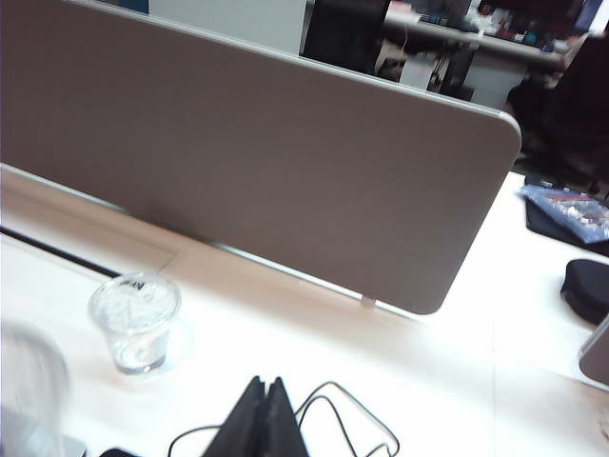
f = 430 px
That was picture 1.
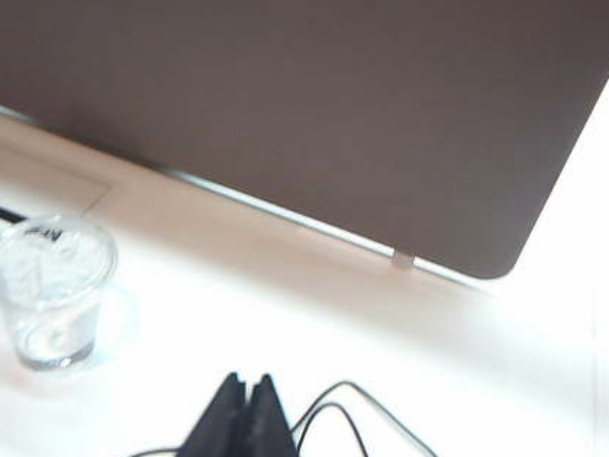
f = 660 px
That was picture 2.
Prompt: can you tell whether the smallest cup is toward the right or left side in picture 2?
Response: left

